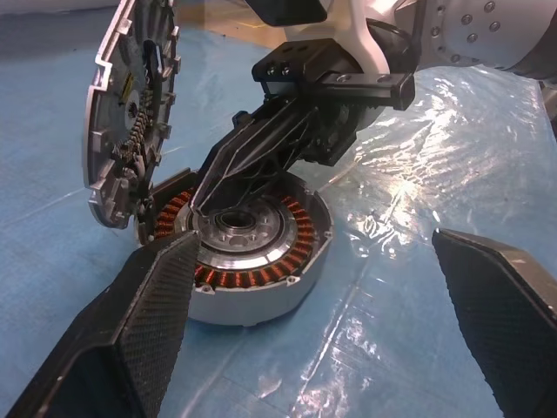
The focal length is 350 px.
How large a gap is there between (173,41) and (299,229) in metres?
0.103

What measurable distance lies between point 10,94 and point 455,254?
1.295 feet

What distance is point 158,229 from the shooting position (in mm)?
161

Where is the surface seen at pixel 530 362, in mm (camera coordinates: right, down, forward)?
(47, 28, 63)

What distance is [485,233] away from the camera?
0.233 metres

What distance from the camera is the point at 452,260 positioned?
0.089 metres

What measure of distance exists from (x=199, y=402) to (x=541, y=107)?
0.586 meters

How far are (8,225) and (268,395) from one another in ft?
0.546

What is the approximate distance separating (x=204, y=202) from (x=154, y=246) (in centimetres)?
6.3

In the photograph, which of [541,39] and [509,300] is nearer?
[509,300]

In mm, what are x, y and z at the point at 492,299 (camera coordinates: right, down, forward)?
(46, 19, 73)

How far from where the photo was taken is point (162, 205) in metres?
0.176

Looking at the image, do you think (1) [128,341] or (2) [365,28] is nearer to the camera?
(1) [128,341]

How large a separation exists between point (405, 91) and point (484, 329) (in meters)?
0.095

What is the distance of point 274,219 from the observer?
0.172 m

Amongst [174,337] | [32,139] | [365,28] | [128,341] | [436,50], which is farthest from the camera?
[32,139]

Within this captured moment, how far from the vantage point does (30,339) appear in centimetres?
13.6

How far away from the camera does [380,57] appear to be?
0.164 m

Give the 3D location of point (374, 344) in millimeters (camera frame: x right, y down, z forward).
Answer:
(43, 60, 154)

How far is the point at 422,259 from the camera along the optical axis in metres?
0.203

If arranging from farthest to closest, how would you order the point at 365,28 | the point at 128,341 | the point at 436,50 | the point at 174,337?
the point at 436,50 → the point at 365,28 → the point at 174,337 → the point at 128,341

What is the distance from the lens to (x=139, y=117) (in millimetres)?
142

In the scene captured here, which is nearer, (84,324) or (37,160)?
(84,324)
